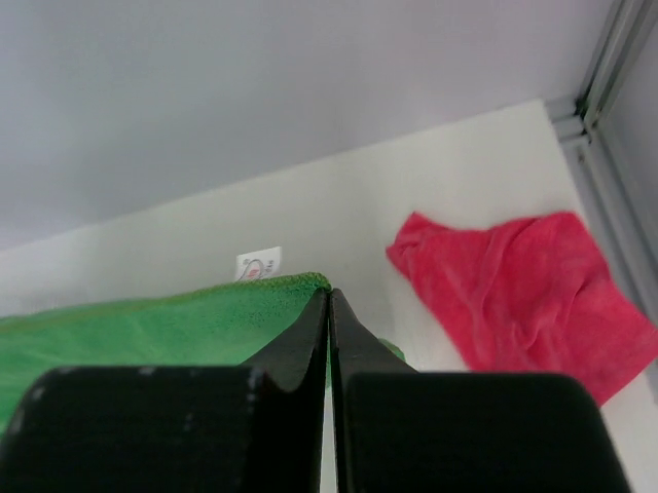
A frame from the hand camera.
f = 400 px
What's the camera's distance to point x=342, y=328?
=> 10.4 cm from the camera.
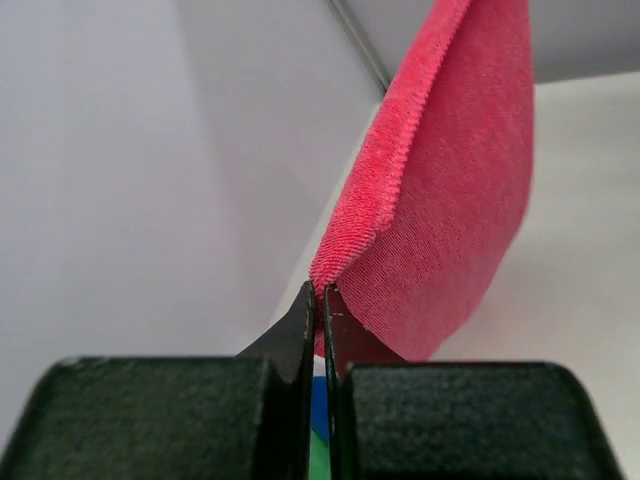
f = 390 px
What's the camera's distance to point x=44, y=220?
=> 57.7 cm from the camera.
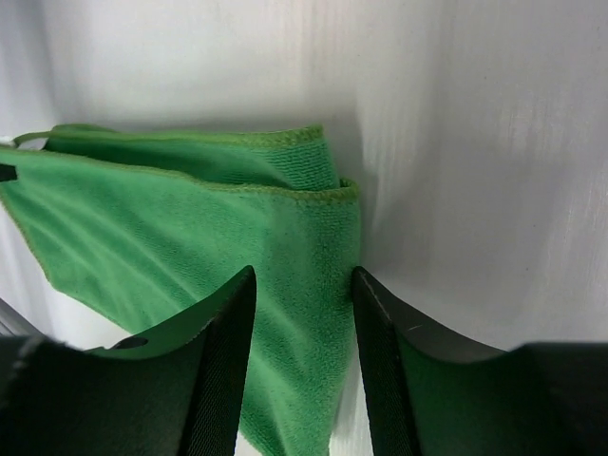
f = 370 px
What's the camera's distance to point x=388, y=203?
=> 14.3 cm from the camera.
